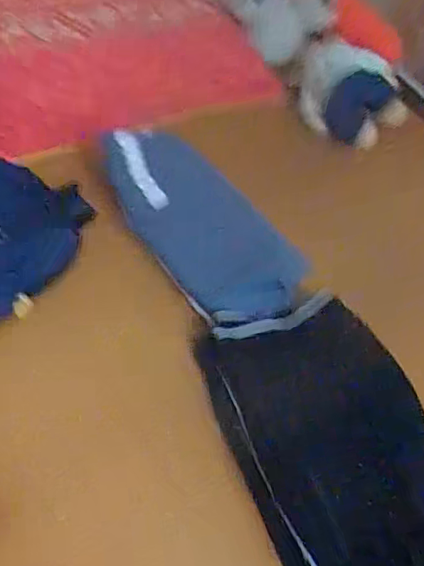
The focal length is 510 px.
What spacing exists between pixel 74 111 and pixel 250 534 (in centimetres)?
74.6

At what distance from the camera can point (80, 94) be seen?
902 mm

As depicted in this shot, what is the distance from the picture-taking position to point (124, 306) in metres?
0.836

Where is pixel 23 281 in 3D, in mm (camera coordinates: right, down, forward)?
(-271, -2, 724)

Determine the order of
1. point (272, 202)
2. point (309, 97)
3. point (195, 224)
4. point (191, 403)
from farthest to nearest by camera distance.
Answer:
point (272, 202) → point (309, 97) → point (195, 224) → point (191, 403)

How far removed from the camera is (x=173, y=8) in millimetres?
1109

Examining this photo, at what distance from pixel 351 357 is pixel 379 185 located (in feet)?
1.811

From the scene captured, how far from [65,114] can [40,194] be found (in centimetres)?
16.4

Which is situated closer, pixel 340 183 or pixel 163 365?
pixel 163 365

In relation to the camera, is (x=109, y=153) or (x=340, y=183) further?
(x=340, y=183)

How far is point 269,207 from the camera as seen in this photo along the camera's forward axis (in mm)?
1213

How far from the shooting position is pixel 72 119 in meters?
0.925

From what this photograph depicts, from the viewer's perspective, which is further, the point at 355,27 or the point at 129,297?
the point at 355,27

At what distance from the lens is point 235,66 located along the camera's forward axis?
1.042m

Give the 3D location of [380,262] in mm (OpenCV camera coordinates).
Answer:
(397, -45, 1253)

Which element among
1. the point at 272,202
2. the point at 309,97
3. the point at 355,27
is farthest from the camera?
the point at 355,27

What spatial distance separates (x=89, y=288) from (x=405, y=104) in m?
0.721

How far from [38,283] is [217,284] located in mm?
275

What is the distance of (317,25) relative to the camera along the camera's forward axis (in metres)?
1.261

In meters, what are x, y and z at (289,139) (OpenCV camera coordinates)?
(0.161, -0.299, 1.118)

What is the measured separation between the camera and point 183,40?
956mm

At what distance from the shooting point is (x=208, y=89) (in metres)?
1.036

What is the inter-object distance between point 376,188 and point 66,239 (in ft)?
2.308
